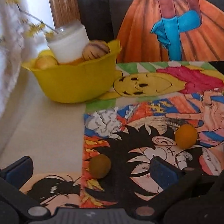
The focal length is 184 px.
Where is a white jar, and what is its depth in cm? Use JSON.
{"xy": [69, 42], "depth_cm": 32.1}
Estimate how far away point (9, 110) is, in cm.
32.9
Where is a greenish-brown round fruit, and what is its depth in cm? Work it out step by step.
Pixel: (100, 166)
Endpoints: (99, 154), (99, 179)
Size in the image = 179 - 154 = 25 px
Actual size ≈ 3.0 cm
Distance from the camera = focal length × actual size / size in the image = 184 × 3.0 / 25 = 22.1 cm
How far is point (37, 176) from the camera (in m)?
0.232
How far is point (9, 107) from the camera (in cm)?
33.0
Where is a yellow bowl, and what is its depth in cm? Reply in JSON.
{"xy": [75, 80], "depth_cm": 33.0}
